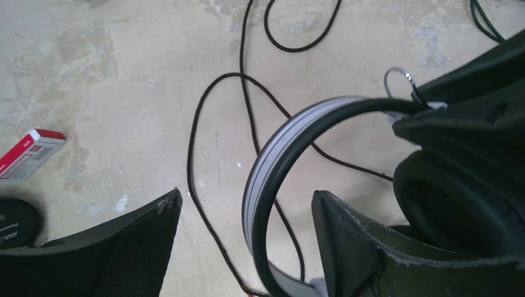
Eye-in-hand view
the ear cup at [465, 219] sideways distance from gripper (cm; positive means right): 13.2
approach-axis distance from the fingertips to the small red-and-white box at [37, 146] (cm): 13.1
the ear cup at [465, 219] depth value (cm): 16.4
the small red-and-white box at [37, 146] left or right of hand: left
